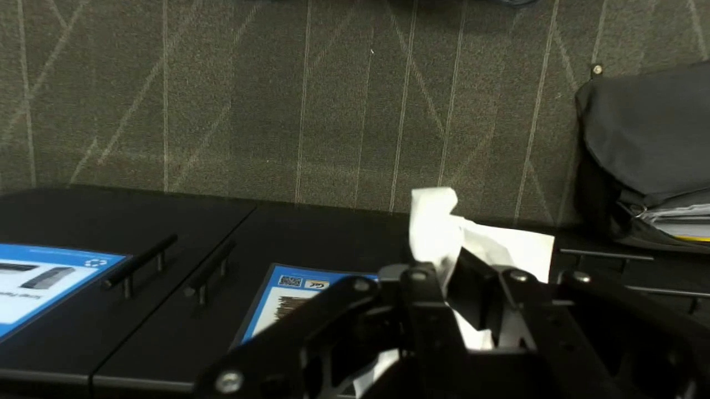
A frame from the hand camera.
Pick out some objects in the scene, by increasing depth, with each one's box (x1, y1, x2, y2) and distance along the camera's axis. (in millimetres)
1. black cabinet: [0, 190, 254, 398]; 329 mm
2. black cabinet: [93, 204, 408, 398]; 337 mm
3. black bag: [575, 62, 710, 253]; 809 mm

